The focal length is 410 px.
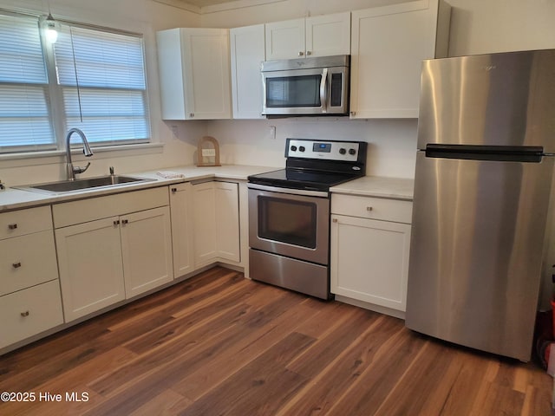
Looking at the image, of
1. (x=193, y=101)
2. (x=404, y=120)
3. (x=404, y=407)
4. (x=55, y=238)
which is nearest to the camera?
(x=404, y=407)

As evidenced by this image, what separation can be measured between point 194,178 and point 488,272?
2248mm

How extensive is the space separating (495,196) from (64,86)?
3.04 metres

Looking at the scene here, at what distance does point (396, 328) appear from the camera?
2756 millimetres

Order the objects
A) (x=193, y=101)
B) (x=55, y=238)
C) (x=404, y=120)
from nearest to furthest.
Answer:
1. (x=55, y=238)
2. (x=404, y=120)
3. (x=193, y=101)

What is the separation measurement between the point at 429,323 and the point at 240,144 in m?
2.44

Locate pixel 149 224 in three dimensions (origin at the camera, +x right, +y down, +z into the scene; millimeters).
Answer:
(-965, 121, 3105)

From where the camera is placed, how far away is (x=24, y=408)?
6.63 feet

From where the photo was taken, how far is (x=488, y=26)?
8.99ft

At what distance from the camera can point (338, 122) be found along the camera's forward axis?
3.44 metres

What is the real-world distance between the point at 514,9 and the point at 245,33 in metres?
1.98

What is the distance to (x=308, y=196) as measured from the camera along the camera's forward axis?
9.93 ft

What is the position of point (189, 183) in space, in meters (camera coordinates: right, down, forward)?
(-0.73, -0.20, 3.40)

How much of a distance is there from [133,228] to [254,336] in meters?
1.18

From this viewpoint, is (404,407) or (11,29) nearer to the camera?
(404,407)

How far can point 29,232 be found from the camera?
241 cm

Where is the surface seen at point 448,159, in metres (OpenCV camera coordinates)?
(0.95, -0.27, 2.29)

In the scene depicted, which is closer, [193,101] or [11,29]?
[11,29]

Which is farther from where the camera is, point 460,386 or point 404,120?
point 404,120

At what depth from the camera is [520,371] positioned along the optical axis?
7.49 ft

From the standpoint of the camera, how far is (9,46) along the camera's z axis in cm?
280

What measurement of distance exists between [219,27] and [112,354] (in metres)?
3.09

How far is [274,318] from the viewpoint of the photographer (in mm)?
2895
